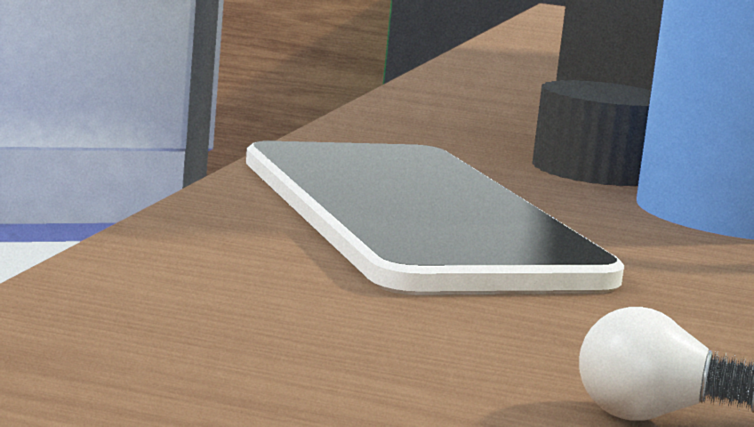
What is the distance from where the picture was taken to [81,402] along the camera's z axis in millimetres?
329

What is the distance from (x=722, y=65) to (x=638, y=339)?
20.2 cm

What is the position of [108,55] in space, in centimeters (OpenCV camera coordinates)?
(-31.1, -18.3, 183.7)

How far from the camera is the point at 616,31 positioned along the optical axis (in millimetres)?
684

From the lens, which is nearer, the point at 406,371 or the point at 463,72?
the point at 406,371

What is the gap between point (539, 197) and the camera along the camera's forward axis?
0.554 meters

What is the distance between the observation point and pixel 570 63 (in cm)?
71.0

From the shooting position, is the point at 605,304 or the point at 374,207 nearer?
the point at 605,304

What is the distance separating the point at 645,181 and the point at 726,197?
3.6 cm

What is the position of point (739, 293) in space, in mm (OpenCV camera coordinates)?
(105, 23, 458)

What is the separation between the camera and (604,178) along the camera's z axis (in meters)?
0.583

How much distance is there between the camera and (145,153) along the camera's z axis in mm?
3727

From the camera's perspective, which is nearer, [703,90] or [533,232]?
[533,232]

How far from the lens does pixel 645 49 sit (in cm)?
67.0

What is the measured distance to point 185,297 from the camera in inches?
15.92

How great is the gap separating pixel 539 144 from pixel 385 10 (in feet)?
7.777

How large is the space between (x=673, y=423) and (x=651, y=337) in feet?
0.079
